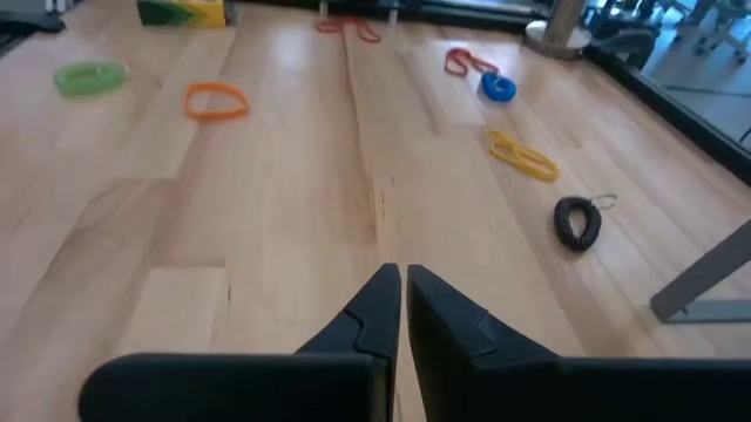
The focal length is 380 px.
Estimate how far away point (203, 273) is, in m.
0.216
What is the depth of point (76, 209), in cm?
23.7
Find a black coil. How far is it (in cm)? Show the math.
Position in the image: (572, 204)
Edge pixels: (554, 224), (601, 224)
Apparent span = 601 − 554 = 47 px
True span ≈ 3.6 cm
Depth = focal length × true span ÷ apparent span = 380 × 3.6 ÷ 47 = 29.1 cm
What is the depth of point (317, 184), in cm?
28.5
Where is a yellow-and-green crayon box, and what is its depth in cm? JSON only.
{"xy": [217, 19], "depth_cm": 47.5}
